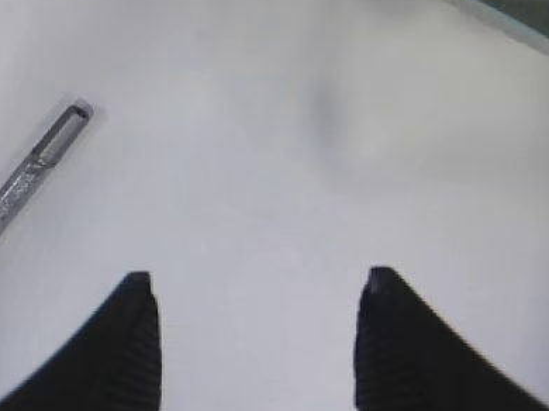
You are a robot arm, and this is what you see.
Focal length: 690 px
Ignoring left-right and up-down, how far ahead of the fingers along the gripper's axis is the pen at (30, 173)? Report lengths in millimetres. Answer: 221 millimeters
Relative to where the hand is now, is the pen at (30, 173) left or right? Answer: Left
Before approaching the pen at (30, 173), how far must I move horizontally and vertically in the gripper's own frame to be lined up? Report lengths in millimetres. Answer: 111 millimeters to the left; 88 millimeters down
